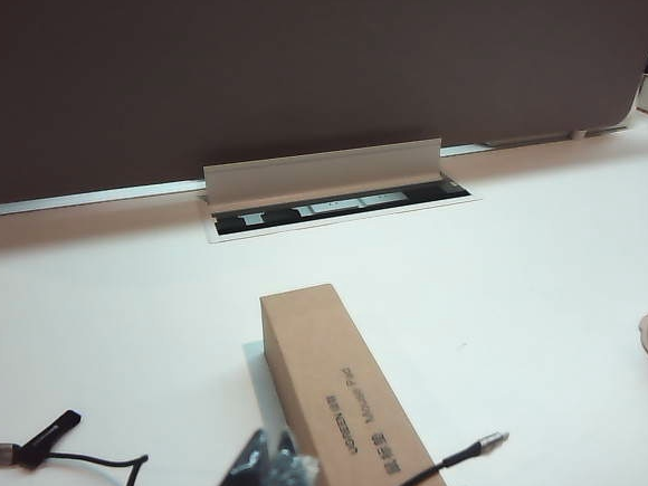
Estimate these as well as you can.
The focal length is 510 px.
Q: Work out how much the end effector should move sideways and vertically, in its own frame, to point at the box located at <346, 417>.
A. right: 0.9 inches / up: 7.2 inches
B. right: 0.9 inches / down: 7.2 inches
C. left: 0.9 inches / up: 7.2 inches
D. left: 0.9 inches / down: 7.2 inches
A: B
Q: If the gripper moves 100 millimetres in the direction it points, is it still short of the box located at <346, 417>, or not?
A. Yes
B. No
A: A
